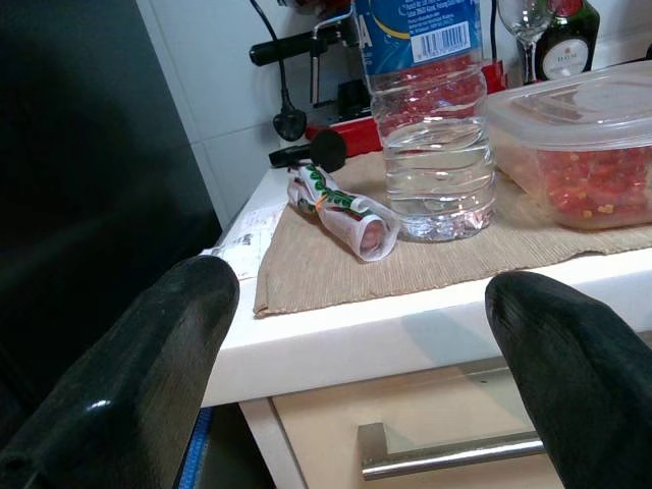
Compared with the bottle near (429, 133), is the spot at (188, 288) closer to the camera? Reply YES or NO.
YES

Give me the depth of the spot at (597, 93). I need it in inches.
10.9 inches

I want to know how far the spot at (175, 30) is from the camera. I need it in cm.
65.4 centimeters

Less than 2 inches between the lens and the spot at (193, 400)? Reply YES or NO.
NO

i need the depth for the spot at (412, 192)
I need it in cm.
23.4 centimeters

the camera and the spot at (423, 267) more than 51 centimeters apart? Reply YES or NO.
NO

